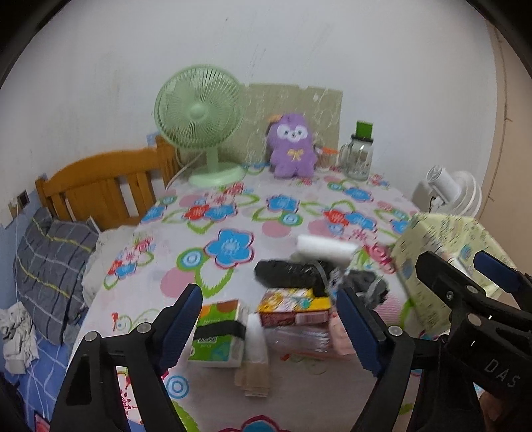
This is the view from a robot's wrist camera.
which is smaller irl, the white roll or the purple plush toy
The white roll
If a person carried the wooden headboard at (100, 186) to the white roll, would they be moving it farther from the camera or closer to the camera?
Closer
In the camera view, which way is the wooden headboard at (100, 186) from the white roll: left or right?
Left
Horizontal position check: is the wooden headboard at (100, 186) right or left of the green desk fan in the image?
Left
Imagine someone sliding the wooden headboard at (100, 186) over to the purple plush toy. Right or left, in the image?
Right
Against the green lid, is the green desk fan positioned right or left in this shot?
Left
If the robot picked up the wooden headboard at (100, 186), would it need to carry it left or right to reach the colourful snack box at (293, 306)?
Right
Which way, up or down in the image, would the white roll have to slide to end up at the green lid?
Up
